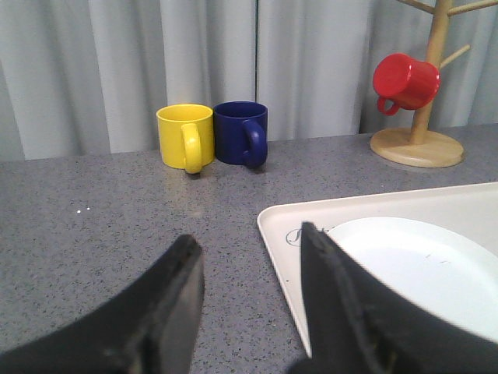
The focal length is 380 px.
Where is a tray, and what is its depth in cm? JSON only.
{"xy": [462, 209], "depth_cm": 48.7}
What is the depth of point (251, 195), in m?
0.529
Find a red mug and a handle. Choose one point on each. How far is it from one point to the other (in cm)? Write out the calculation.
Red mug: at (407, 81), depth ~ 53.4 cm
Handle: at (189, 128), depth ~ 56.1 cm
Gap in the image plane ~ 31.4 cm
Depth gap = 56.1 - 53.4 = 2.7 cm
Straight-line distance = sqrt(gap in the image plane**2 + depth gap**2) = sqrt(31.4**2 + 2.7**2) = 31.5 cm
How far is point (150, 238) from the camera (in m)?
0.442
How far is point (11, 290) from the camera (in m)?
0.371
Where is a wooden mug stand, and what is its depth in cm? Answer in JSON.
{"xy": [415, 146], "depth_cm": 64.9}
